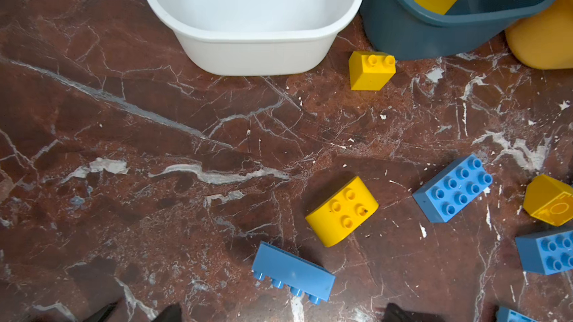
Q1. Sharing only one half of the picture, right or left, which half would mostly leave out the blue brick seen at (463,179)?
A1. Left.

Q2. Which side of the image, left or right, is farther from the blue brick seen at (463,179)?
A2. Left.

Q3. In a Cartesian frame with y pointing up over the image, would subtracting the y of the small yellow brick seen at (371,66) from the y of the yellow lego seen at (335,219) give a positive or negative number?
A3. Negative.

